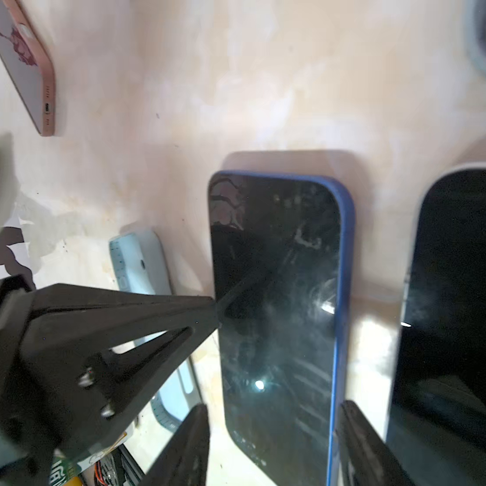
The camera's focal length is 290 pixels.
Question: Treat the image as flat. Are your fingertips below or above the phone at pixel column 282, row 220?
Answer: below

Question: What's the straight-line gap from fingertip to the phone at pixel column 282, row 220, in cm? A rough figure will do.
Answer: 6

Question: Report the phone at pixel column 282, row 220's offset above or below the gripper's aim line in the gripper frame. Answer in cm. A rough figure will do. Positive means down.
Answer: -5

